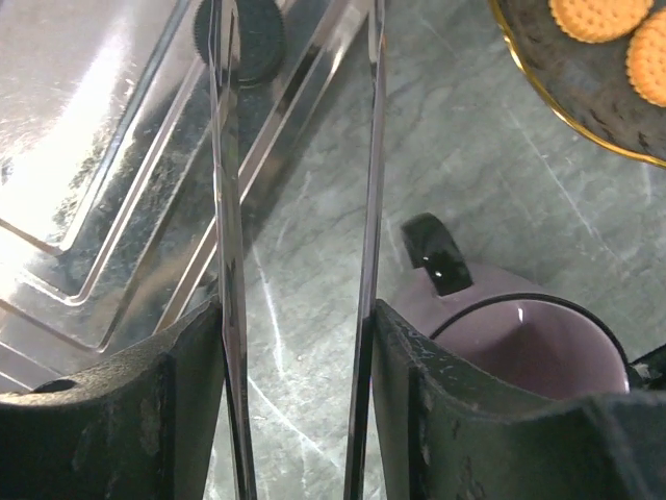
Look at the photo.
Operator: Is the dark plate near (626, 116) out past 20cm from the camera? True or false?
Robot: True.
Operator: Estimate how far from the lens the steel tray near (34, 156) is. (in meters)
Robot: 0.243m.
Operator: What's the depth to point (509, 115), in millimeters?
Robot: 241mm.
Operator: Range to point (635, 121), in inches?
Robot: 9.3in.
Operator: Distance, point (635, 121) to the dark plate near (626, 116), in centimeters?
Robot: 0.5cm.
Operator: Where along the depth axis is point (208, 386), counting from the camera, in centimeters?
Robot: 11.8cm.
